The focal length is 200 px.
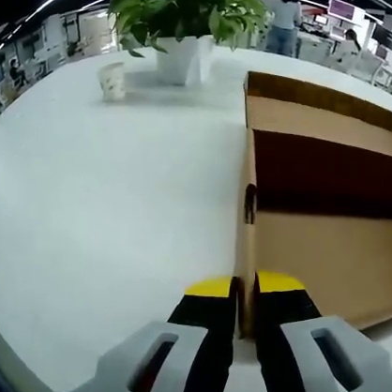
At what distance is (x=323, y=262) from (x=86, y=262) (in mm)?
245

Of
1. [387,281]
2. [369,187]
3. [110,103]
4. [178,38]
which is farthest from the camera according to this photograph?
[110,103]

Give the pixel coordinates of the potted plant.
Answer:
(184, 11)

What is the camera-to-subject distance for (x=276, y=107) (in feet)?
0.785

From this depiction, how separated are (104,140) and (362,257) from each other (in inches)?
16.03

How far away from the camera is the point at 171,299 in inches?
6.39

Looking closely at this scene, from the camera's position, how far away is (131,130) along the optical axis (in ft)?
1.057

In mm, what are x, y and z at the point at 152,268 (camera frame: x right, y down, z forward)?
(-45, 69, 181)

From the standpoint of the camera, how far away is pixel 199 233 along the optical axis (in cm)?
20.2

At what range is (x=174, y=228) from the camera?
0.679ft

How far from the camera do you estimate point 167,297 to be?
0.163 meters

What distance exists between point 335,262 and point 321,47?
3.181 m

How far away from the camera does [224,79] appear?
454 mm

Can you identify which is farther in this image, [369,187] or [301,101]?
[301,101]

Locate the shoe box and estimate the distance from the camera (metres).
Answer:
[342, 223], 0.179 metres

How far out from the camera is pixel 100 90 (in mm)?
475

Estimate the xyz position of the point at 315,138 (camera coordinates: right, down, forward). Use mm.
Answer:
(103, -50, 147)

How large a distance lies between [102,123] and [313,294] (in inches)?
16.92

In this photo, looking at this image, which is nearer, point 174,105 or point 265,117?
point 265,117
